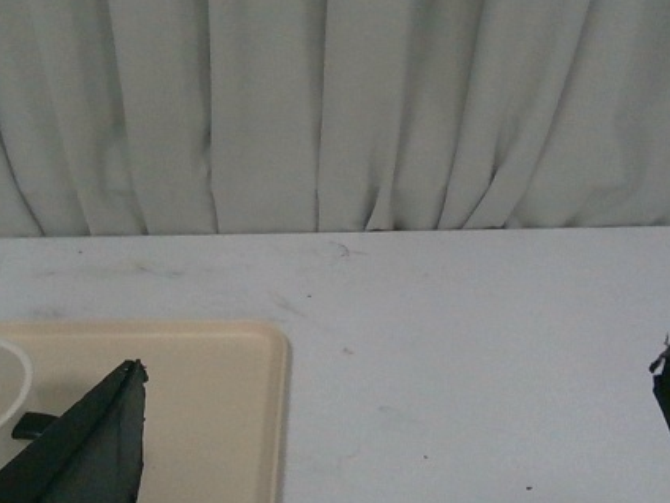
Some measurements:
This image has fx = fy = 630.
farther-by pixel [269, 250] vs pixel [421, 450]: 7.8 in
lens-to-pixel [182, 108] distance: 20.9 in
distance camera to pixel [479, 64]: 20.2 in
closer one (pixel [587, 255], pixel [667, 73]): pixel [667, 73]
sensor-to-pixel [541, 86] distance: 20.6 in
pixel [587, 255] → pixel [182, 108] length: 15.9 in
